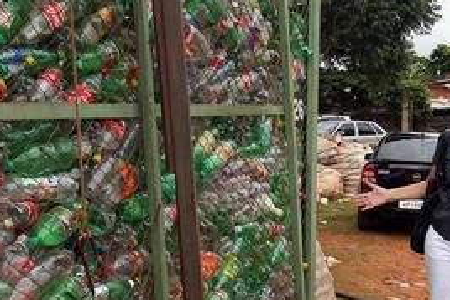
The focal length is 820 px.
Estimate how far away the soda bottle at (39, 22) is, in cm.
318.9
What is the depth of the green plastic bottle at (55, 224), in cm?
319.9
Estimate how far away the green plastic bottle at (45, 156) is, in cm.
323.6
